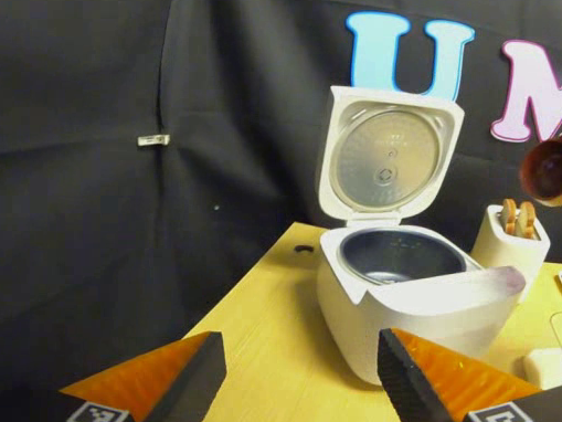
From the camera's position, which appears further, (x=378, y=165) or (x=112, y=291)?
(x=112, y=291)

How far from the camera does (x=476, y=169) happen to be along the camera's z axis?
81.2 cm

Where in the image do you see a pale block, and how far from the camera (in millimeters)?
(560, 368), 361 millimeters

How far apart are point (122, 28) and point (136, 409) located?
893 mm

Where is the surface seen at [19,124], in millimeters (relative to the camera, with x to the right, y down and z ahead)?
(-518, -176, 533)

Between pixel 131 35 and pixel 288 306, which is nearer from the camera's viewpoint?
pixel 288 306

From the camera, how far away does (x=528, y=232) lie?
55.7cm

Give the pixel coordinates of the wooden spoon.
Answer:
[552,169]

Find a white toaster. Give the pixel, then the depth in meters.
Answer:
[510, 244], 0.551 meters

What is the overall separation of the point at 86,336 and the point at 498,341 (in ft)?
3.107

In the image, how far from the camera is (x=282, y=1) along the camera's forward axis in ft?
2.516

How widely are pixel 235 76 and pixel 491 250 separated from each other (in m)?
0.780

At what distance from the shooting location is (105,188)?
0.794m

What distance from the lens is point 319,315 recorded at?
579mm

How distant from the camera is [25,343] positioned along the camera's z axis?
608 mm

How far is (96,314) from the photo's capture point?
0.827m

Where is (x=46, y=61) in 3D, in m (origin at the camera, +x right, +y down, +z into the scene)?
(-0.485, -0.328, 0.541)

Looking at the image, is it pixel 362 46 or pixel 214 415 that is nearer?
pixel 214 415

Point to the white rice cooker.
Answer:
(411, 302)

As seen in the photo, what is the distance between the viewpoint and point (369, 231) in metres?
0.598

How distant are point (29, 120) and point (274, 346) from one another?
653mm
